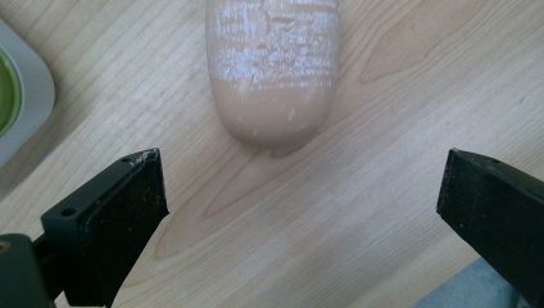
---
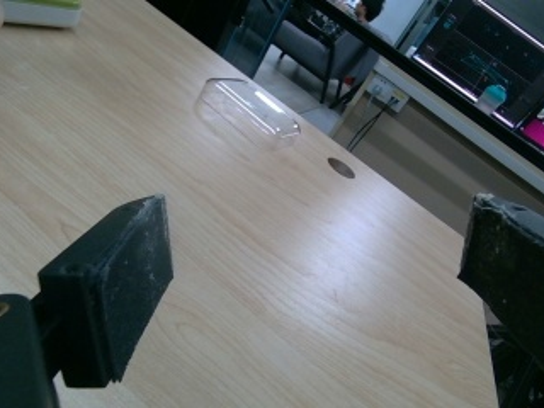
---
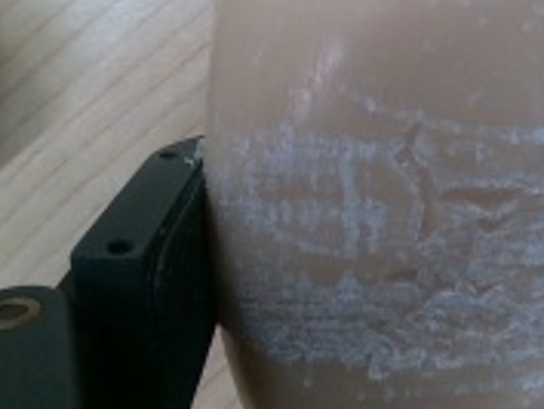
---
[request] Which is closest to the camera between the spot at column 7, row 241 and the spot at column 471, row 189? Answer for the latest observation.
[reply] Looks like the spot at column 471, row 189.
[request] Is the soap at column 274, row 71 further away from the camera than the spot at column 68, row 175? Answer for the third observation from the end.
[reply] no
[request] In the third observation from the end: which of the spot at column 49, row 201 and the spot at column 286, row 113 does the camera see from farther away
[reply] That would be the spot at column 49, row 201.
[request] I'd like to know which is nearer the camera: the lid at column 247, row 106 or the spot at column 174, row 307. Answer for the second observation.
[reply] The spot at column 174, row 307 is nearer the lens.
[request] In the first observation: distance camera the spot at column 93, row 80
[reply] I'd estimate 13.9 cm.
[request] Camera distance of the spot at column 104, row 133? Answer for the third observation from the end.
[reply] Looks like 14.5 cm.
